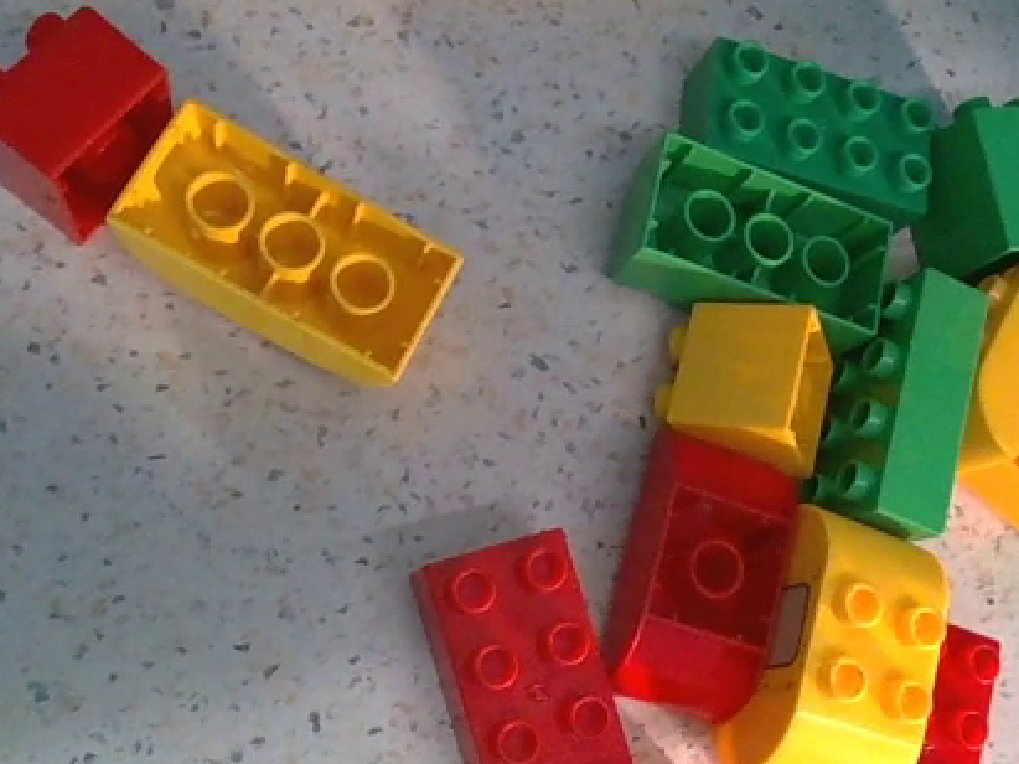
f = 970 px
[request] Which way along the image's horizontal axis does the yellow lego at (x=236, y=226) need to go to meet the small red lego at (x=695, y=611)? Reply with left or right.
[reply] right
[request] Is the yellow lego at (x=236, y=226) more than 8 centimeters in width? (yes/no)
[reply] No
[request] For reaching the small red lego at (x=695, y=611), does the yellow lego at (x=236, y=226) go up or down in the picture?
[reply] down
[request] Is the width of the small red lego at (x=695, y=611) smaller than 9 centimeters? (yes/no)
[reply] Yes
